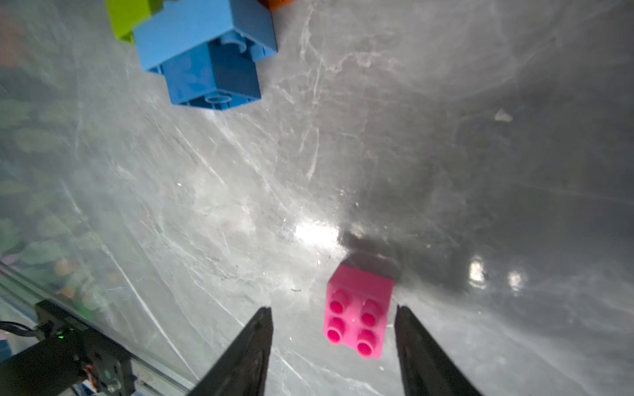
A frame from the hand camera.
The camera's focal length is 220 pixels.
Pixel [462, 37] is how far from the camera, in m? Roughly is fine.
The camera is 0.09 meters from pixel [462, 37].

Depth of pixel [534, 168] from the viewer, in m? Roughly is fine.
The depth is 0.09 meters.

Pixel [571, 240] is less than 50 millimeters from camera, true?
No

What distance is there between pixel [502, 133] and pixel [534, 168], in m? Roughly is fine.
They're about 0.02 meters apart.

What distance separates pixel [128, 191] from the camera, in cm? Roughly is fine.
The depth is 20 centimeters.

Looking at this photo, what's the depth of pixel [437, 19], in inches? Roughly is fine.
The depth is 4 inches.

